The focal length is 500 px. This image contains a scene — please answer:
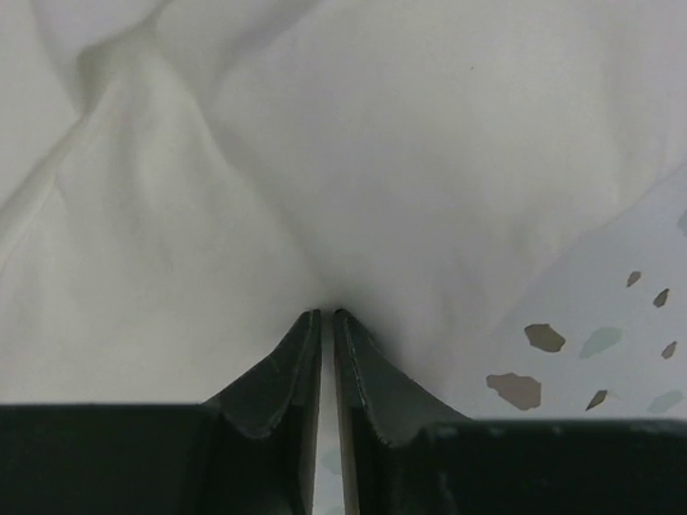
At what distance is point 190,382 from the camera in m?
0.161

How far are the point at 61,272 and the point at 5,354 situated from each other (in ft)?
0.121

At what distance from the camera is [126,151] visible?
5.19 inches

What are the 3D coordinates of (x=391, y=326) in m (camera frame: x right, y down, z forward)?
(0.014, 0.021, 0.154)

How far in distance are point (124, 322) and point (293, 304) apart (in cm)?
5.3

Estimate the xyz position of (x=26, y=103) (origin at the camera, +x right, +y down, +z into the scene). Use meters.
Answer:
(-0.083, -0.040, 0.127)

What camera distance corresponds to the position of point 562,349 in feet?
0.516

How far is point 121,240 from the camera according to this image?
14.1cm

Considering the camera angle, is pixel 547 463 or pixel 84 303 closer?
pixel 547 463

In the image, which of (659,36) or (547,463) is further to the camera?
(659,36)

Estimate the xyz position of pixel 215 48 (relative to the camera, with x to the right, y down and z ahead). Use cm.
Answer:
(-3.2, -5.1, 12.3)

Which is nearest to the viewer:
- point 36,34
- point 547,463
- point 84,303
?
point 547,463

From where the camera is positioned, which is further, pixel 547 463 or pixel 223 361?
pixel 223 361

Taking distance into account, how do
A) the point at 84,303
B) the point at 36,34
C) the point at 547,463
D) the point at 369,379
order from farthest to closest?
the point at 84,303
the point at 36,34
the point at 369,379
the point at 547,463

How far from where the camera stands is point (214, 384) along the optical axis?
0.528ft

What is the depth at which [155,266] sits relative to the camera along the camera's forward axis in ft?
0.475

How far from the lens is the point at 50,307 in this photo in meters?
0.149

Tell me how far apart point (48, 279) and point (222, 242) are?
5.4 centimetres

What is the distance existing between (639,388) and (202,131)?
0.157 m

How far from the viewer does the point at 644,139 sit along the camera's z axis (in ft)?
0.434

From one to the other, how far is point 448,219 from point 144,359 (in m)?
0.104

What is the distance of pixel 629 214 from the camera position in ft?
0.460

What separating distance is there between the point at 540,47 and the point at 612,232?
0.182ft
